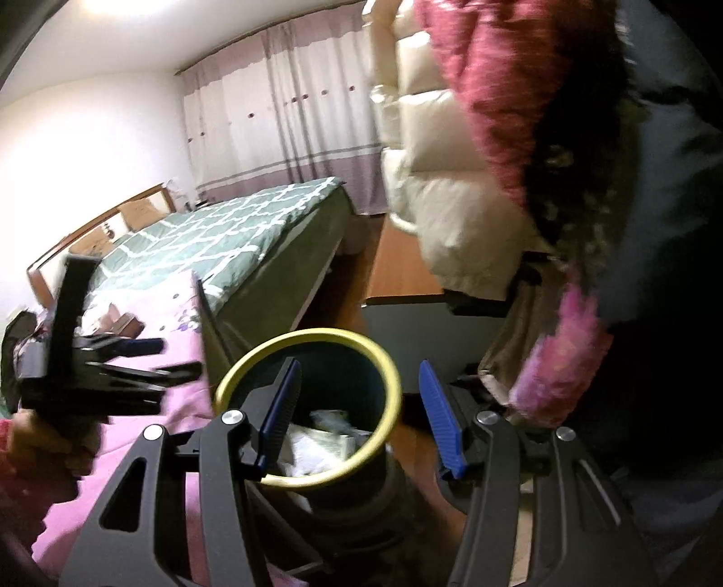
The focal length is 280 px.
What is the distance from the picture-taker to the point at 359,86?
7.245ft

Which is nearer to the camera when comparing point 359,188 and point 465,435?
point 465,435

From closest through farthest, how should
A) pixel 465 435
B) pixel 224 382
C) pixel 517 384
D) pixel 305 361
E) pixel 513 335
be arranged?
pixel 465 435 < pixel 517 384 < pixel 513 335 < pixel 224 382 < pixel 305 361

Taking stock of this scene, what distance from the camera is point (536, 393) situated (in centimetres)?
19.0

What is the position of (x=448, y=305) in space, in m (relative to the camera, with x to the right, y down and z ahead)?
(0.151, 0.017, 0.455)

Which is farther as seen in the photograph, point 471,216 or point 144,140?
point 144,140

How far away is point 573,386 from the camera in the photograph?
0.161 metres

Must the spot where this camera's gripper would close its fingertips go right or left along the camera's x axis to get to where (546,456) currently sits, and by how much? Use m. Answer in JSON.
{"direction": "right", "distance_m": 0.054}

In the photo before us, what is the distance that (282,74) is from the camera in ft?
7.165

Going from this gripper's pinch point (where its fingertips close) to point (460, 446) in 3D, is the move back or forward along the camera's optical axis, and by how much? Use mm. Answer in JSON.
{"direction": "back", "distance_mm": 62}

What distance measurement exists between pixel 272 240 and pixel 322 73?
2.291 meters

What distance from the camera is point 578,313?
0.501ft

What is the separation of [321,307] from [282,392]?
1638mm

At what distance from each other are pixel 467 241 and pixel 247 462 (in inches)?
9.32

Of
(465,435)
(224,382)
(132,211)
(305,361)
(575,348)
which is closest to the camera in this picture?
(465,435)

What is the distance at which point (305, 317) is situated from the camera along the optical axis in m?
1.666

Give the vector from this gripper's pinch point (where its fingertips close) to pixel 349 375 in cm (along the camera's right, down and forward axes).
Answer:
(-1.4, 8.0, 26.2)

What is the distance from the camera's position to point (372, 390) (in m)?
0.368

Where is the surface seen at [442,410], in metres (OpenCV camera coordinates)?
(0.028, 0.038, 0.084)

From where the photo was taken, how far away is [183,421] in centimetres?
22.5

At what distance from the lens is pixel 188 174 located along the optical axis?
2826 mm

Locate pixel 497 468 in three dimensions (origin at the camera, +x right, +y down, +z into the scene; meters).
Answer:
(0.035, 0.043, 0.054)

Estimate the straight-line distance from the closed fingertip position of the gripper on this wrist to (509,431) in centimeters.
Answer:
7.7

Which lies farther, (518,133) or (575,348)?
(575,348)

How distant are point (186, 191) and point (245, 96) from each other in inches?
54.63

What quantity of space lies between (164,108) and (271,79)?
1.421 metres

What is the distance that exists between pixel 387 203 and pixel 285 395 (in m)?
2.889
